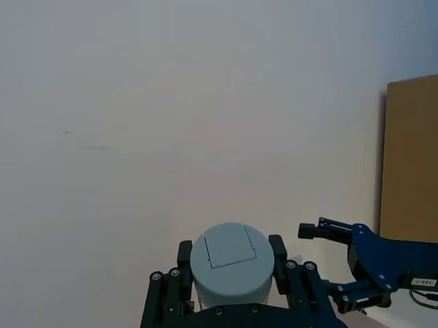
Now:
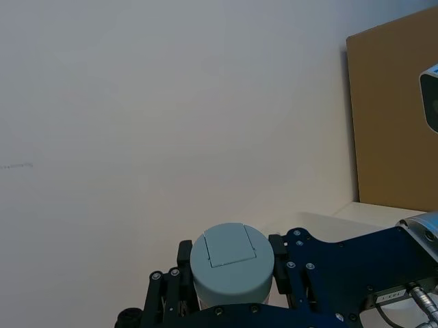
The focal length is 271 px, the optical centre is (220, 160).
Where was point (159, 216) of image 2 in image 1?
[197, 216]
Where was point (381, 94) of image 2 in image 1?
[416, 141]
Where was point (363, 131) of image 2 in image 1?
[393, 173]
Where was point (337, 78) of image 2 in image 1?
[374, 119]
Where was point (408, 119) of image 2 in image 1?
out of view
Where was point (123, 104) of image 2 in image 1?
[187, 109]
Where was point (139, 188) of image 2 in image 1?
[185, 187]
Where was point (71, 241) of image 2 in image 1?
[121, 223]
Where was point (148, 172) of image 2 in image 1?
[195, 174]
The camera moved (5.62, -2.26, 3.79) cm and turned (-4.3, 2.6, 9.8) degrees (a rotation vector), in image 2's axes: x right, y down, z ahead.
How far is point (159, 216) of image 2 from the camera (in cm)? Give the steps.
Match in image 1: (197, 216)
Lens distortion: small
Corrected for the turn = (197, 216) rotated by (4.3, -2.6, -9.8) degrees = (193, 199)
Shift in x = 193 - 159 = 34 px
Pixels from centre = 193 - 220 = -27 px
Depth = (focal length * move right - pixels from centre * move ahead) / shift = (271 * 5.62 - (-27) * 3.79) / 34 = (1523.02 - (-102.33)) / 34 = 1625.35 / 34 = 47.8 cm
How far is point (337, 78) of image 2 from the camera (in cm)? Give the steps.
Match in image 1: (374, 119)
Lens distortion: small
Corrected for the turn = (374, 119) rotated by (4.3, -2.6, -9.8) degrees = (350, 75)
Shift in x = 350 - 337 = 13 px
Pixels from centre = 350 - 220 = 130 px
Depth = (focal length * move right - pixels from centre * move ahead) / shift = (271 * 5.62 - 130 * 3.79) / 13 = (1523.02 - 492.7) / 13 = 1030.32 / 13 = 79.3 cm
